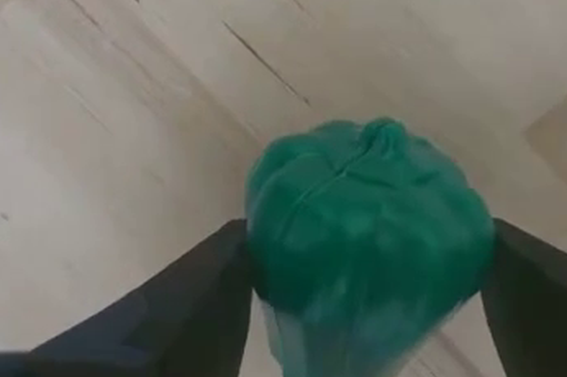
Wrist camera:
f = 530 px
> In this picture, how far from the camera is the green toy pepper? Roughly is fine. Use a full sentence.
The photo places the green toy pepper at a depth of 0.08 meters.
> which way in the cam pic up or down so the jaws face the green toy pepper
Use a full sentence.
In the wrist camera frame, the gripper points at the green toy pepper by going up.
